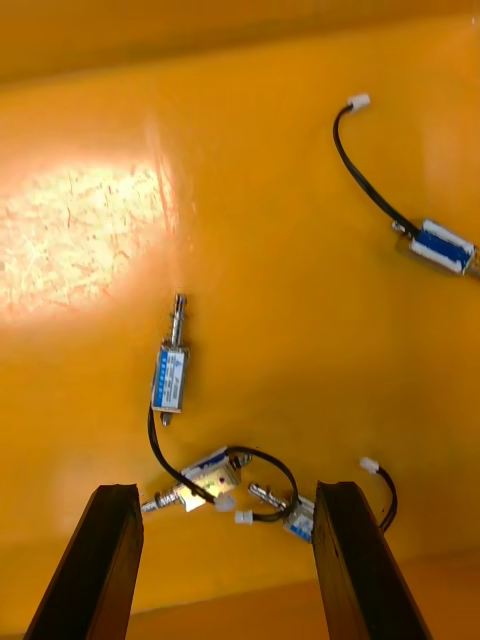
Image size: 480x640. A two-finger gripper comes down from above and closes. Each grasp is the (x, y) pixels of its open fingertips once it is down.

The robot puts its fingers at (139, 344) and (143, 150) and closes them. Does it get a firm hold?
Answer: No

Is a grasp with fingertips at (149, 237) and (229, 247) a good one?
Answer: No

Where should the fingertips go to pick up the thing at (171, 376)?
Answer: [[136, 342], [213, 353]]

